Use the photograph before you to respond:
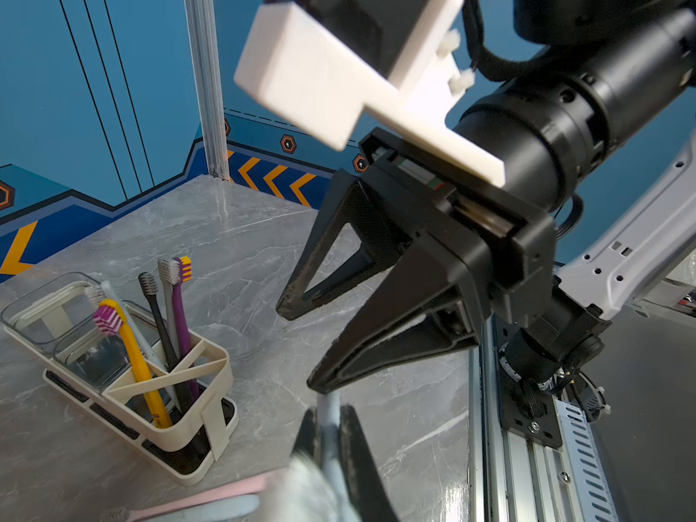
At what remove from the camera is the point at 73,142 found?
0.48 metres

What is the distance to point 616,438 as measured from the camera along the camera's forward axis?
1.357 feet

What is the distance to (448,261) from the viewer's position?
105mm

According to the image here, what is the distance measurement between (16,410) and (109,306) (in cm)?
25.3

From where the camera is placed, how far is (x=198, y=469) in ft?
0.94

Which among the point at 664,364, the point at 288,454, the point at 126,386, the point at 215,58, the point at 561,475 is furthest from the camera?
the point at 215,58

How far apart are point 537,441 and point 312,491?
1.431 ft

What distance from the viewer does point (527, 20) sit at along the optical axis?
0.12 m

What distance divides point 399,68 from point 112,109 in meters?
0.68

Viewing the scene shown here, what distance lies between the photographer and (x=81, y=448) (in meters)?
0.29

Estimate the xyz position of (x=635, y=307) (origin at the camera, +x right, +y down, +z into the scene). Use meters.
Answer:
(0.583, 0.088, 0.631)

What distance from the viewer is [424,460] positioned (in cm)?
34.7

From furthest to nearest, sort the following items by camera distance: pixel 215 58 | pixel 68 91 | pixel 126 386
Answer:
1. pixel 215 58
2. pixel 68 91
3. pixel 126 386

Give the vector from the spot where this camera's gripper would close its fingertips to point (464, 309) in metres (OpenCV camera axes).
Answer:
(0.050, -0.031, 0.020)

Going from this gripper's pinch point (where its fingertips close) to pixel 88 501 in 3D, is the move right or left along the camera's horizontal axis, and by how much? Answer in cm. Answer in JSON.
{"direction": "left", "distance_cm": 23.9}

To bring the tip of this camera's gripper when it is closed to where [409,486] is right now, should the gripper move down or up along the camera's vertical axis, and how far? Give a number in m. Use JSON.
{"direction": "down", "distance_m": 0.179}

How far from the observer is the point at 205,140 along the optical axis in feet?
2.51

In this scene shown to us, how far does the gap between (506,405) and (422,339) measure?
0.35 metres

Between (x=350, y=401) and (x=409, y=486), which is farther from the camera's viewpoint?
(x=350, y=401)

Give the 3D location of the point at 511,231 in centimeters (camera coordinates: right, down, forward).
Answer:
(5.6, -1.0, 10.5)

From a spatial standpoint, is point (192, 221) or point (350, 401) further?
point (192, 221)

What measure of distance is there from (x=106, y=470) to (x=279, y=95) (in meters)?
0.39

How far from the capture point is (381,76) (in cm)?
7.6

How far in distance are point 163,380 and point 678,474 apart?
0.61 m

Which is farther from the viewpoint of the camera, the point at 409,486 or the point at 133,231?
the point at 133,231

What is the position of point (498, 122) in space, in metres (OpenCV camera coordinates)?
(0.067, -0.058, 0.134)

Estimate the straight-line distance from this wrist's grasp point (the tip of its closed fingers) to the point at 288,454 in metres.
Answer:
0.28
